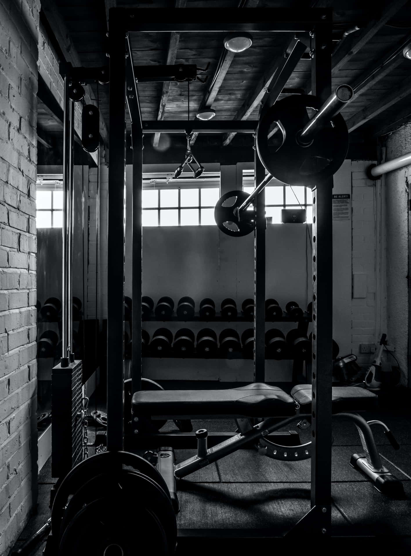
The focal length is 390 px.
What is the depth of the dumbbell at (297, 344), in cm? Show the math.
Opposite edges: (298, 329), (298, 358)
Real size ≈ 28.6 cm
Apparent size = 358 - 329 = 29 px
Depth = focal length · real size / apparent size = 390 · 28.6 / 29 = 384.6 cm
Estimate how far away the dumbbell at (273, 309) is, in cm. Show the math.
Opposite edges: (273, 298), (273, 321)
Real size ≈ 22.7 cm
Apparent size = 321 - 298 = 23 px
Depth = focal length · real size / apparent size = 390 · 22.7 / 23 = 384.9 cm
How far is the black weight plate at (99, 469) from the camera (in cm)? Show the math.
Opposite edges: (51, 518), (165, 481)
Real size ≈ 40.3 cm
Apparent size = √((165 - 51)² + (518 - 481)²) = 120 px
Depth = focal length · real size / apparent size = 390 · 40.3 / 120 = 131.0 cm
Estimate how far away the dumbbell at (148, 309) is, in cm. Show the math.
Opposite edges: (147, 296), (147, 320)
Real size ≈ 24.3 cm
Apparent size = 320 - 296 = 24 px
Depth = focal length · real size / apparent size = 390 · 24.3 / 24 = 394.9 cm
